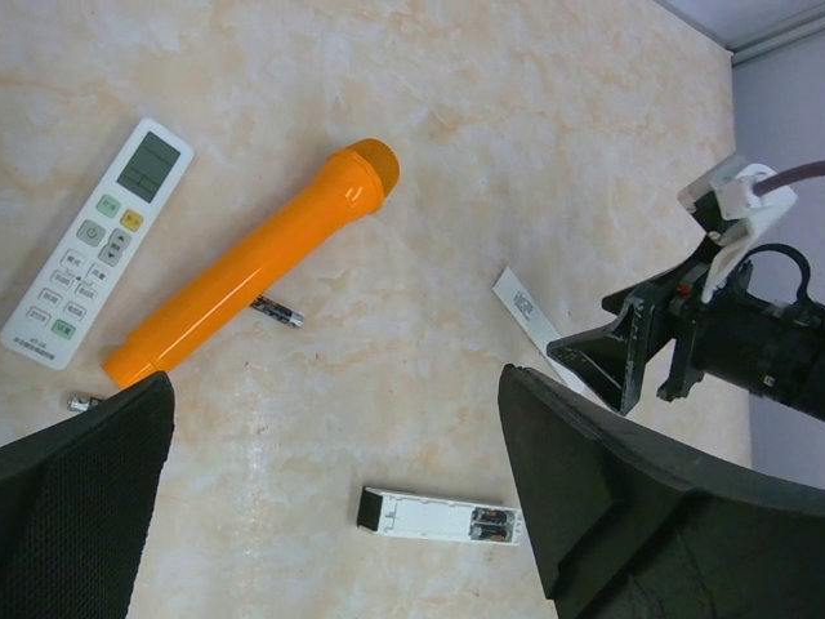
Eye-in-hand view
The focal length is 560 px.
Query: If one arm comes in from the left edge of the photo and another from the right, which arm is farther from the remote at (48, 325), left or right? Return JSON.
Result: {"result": "right"}
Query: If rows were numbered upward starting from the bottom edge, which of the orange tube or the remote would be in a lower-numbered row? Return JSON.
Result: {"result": "the remote"}
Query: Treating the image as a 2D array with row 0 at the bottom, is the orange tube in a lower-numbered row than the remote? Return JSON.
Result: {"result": "no"}
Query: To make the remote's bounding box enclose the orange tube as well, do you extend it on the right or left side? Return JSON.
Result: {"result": "right"}
